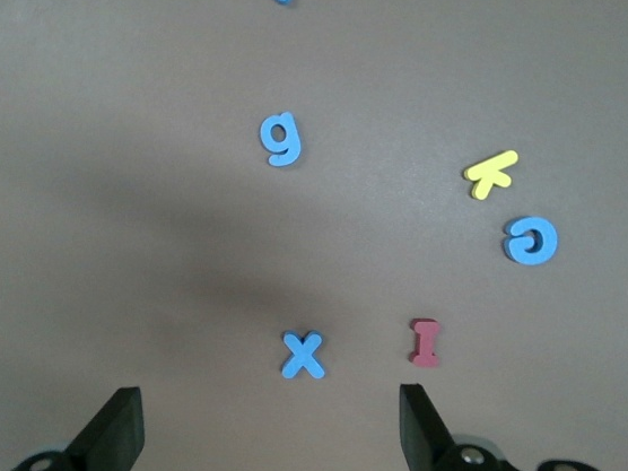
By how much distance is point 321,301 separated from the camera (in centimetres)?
29.9

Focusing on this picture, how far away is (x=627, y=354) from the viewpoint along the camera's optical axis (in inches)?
11.82

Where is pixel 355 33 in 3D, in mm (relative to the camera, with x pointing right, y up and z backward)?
(26, 129, -278)

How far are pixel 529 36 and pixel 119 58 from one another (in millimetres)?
264

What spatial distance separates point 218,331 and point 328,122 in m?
0.16

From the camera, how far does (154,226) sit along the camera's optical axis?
0.965ft

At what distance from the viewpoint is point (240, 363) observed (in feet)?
1.00

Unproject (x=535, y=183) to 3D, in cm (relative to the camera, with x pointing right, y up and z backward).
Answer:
(14.5, 3.4, -28.8)

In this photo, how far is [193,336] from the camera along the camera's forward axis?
30.2cm

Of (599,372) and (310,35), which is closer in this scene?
(310,35)

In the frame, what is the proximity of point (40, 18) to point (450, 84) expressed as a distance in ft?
0.89

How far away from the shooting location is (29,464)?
10.1cm

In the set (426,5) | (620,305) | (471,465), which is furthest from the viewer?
(620,305)

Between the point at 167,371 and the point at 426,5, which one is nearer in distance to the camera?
the point at 426,5

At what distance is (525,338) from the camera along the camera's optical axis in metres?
0.30

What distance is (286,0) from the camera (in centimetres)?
27.2

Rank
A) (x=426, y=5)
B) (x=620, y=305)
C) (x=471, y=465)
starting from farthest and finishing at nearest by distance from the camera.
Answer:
(x=620, y=305) > (x=426, y=5) > (x=471, y=465)

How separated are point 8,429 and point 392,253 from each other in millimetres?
308

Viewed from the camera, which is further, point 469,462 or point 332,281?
point 332,281

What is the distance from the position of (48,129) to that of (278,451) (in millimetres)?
275

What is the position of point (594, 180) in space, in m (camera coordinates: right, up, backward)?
(0.182, 0.036, -0.287)

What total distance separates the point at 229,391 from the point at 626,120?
1.045 ft

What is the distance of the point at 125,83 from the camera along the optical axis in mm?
283
